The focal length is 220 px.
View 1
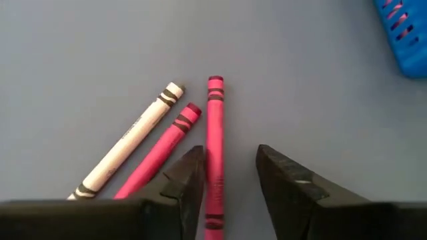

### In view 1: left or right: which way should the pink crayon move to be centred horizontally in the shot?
Right.

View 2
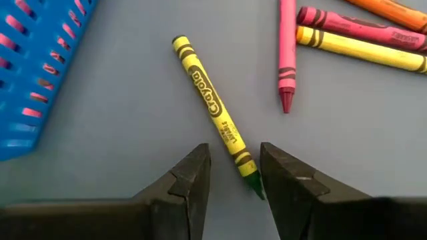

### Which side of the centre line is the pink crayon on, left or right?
Right.

